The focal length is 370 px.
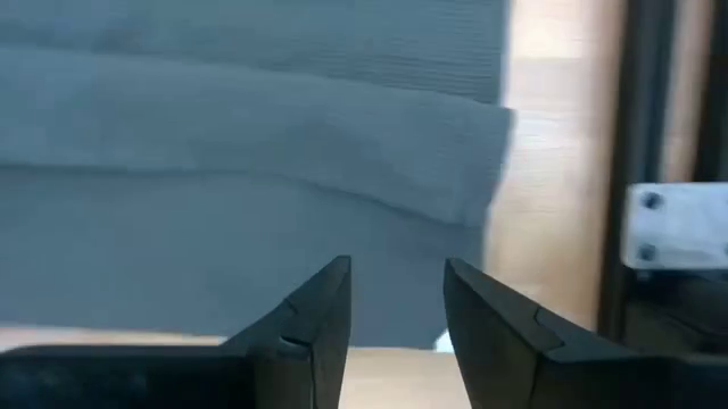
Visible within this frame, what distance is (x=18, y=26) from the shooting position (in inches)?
8.14

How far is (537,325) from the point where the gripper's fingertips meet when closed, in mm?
48

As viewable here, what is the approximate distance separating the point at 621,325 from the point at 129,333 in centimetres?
30.5

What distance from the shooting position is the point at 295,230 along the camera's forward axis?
0.747 ft

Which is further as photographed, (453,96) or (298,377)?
(453,96)

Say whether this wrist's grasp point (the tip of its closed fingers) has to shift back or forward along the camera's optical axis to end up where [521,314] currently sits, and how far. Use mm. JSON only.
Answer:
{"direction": "back", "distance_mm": 38}

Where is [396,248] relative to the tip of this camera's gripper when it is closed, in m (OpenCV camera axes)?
(0.008, 0.008, 0.123)

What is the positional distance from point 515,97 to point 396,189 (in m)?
0.092

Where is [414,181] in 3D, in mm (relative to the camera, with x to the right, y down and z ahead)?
(30, -15, 226)

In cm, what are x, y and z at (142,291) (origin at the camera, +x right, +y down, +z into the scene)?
(-13.9, 5.3, 22.7)

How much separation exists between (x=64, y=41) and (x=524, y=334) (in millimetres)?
273

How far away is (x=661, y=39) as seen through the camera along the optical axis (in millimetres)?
204

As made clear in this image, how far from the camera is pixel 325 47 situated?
0.214 meters

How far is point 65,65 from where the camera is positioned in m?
0.210

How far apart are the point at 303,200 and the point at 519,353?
177 millimetres

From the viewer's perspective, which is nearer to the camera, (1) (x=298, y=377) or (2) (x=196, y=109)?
(1) (x=298, y=377)

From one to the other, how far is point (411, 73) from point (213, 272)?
171mm

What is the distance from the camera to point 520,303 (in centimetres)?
7.5

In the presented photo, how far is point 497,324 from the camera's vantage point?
7.1cm

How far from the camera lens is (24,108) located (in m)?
0.212

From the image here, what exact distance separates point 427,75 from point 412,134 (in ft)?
0.118

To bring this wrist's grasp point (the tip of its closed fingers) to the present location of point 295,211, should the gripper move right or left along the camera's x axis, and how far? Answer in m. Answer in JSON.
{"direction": "left", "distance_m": 0.054}

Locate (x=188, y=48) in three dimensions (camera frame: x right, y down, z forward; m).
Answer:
(-0.103, -0.091, 0.211)

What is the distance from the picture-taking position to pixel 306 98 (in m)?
0.217
